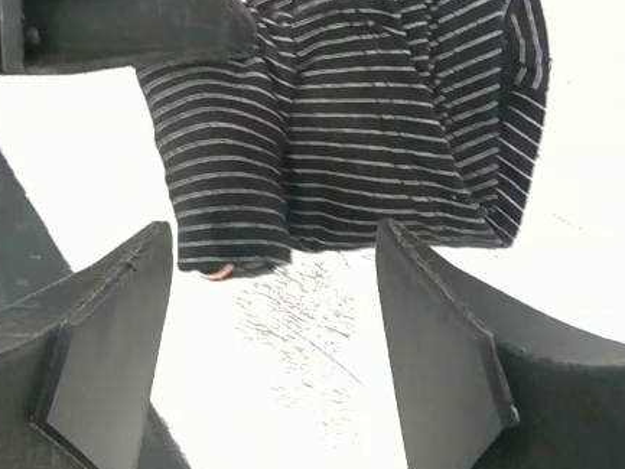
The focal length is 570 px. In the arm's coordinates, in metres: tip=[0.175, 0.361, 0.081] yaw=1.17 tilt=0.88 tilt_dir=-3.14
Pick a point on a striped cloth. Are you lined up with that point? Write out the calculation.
Striped cloth: at (389, 97)
Going straight down, the gripper lands at: (337, 207)
Error right in the picture ~ 0.017 m
Error up in the picture ~ 0.037 m
Picture right, in the arm's axes = (cos(yaw), sin(yaw)) = (cos(1.17), sin(1.17)) = (0.390, 0.921)
Picture up, in the arm's axes = (-sin(yaw), cos(yaw)) = (-0.921, 0.390)
Move = error right * picture right + error up * picture up = 0.017 * (0.390, 0.921) + 0.037 * (-0.921, 0.390) = (-0.027, 0.030) m
Goal = tip + move = (0.175, 0.361) + (-0.027, 0.030) = (0.148, 0.391) m
Length of the move = sqrt((-0.027)**2 + 0.030**2) = 0.040 m
Lined up (within 0.02 m)? 0.040 >= 0.02, so no
